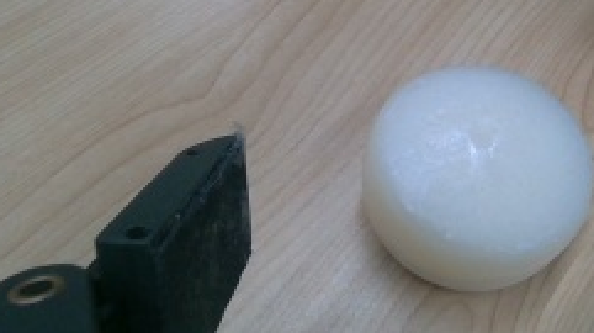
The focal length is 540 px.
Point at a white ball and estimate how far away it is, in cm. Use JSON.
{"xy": [479, 164], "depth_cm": 14.3}
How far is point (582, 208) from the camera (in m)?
0.146
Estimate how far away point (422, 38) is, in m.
0.217
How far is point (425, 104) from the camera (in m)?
0.153
